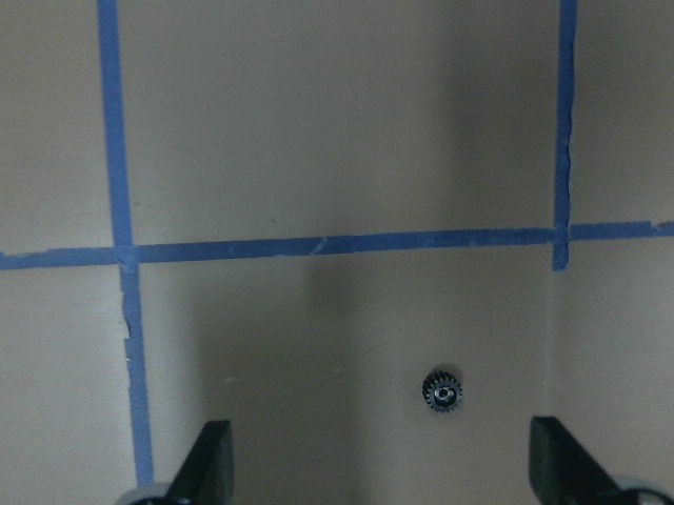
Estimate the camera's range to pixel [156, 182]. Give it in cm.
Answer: Around 26.0cm.
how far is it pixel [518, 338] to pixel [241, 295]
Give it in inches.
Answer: Looks like 6.4in.
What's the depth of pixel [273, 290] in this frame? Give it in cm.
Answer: It's about 27.2cm away.
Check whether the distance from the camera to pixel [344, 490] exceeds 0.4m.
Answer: nope
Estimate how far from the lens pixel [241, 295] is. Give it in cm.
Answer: 27.1cm.
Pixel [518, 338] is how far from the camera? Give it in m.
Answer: 0.287m, roughly.
